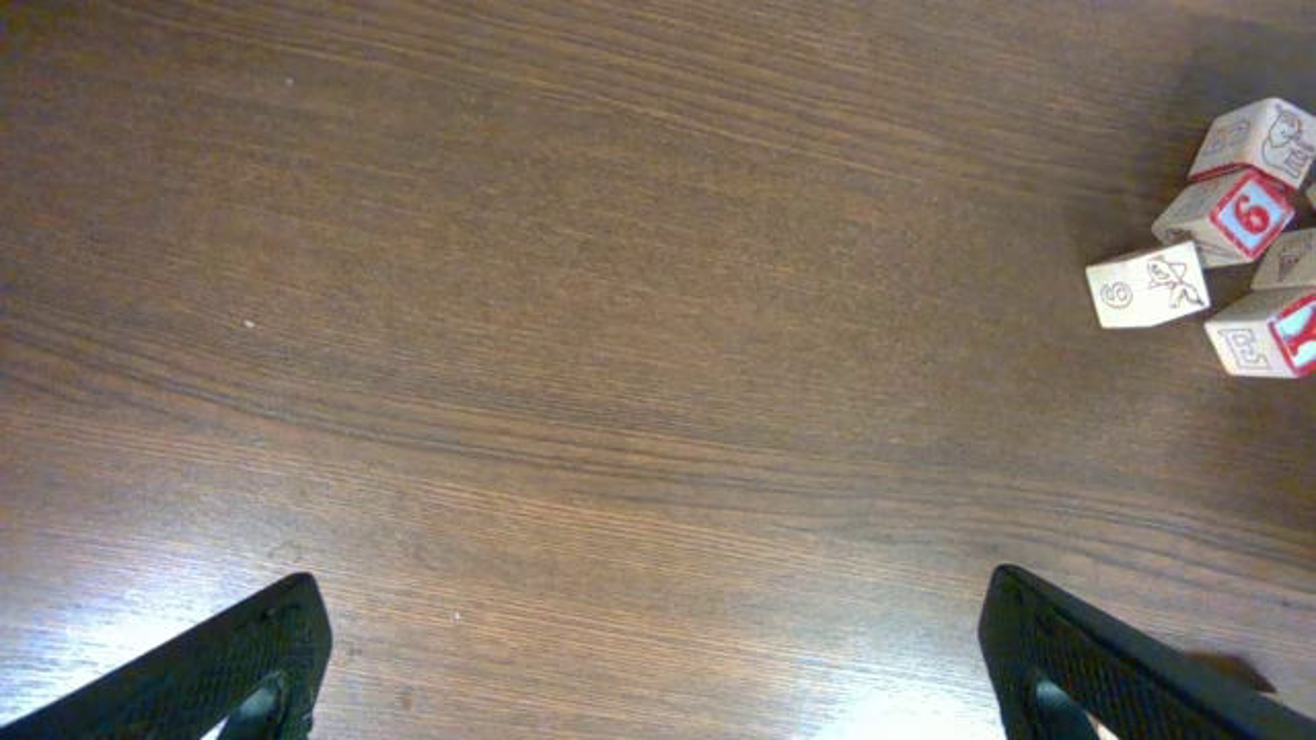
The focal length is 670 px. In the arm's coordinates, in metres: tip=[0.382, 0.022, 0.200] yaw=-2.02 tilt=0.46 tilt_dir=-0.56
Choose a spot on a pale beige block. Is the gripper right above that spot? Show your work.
Pale beige block: pixel (1277, 274)
Where the gripper would land: (632, 444)
Error right in the picture ≈ 0.304 m
Error up in the picture ≈ 0.082 m
Picture right, in the arm's axes = (cos(yaw), sin(yaw)) = (cos(-2.02), sin(-2.02)) = (-0.434, -0.901)
Picture up, in the arm's axes = (-sin(yaw), cos(yaw)) = (0.901, -0.434)
Move = error right · picture right + error up · picture up = 0.304 · (-0.434, -0.901) + 0.082 · (0.901, -0.434) = (-0.058, -0.309) m
New position = tip + move = (0.382, 0.022) + (-0.058, -0.309) = (0.324, -0.287) m
Length of the move = √((-0.058)² + (-0.309)²) = 0.314 m
Lined up (within 0.02 m)? 0.314 ≥ 0.02, so no
